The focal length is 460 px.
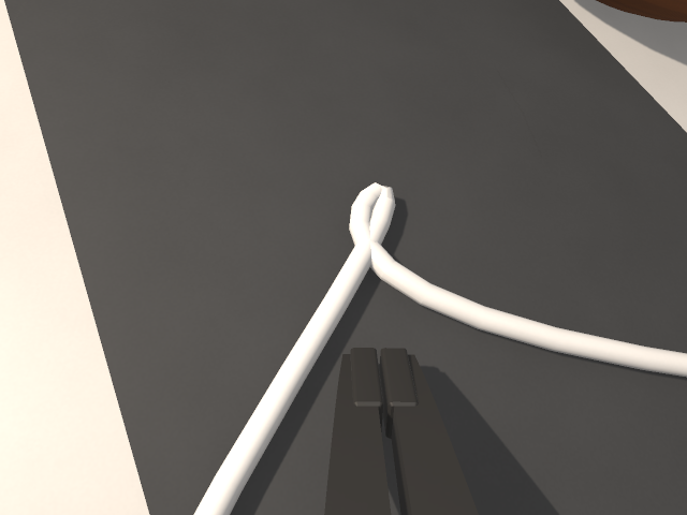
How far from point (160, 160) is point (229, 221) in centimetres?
2.6

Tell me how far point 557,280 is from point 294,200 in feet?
0.246

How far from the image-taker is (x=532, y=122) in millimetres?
155

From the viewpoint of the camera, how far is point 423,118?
14.6cm

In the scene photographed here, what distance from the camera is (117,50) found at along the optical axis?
0.135m

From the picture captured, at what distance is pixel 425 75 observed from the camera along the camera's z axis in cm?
15.6

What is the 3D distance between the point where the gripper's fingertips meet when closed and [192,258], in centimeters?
5.0

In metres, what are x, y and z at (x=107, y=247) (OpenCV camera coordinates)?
(-0.055, -0.002, 0.106)

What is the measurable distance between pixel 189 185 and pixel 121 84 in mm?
40

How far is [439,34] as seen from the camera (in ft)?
0.552

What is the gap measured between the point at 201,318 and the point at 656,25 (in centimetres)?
22.5

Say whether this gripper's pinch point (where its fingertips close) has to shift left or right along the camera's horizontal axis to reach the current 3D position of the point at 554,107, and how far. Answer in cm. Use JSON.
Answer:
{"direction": "right", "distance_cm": 6.6}

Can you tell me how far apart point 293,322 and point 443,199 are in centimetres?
5.8

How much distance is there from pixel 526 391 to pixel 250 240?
0.076m

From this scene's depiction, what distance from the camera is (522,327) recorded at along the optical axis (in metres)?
0.111

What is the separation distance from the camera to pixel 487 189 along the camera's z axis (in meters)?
0.137

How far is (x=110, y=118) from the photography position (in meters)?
0.123

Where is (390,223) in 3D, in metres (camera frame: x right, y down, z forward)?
(0.012, -0.009, 0.121)

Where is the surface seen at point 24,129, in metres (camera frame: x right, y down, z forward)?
(-0.083, -0.033, 0.117)

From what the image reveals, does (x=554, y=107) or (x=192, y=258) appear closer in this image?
(x=192, y=258)

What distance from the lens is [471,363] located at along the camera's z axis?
11.0 cm
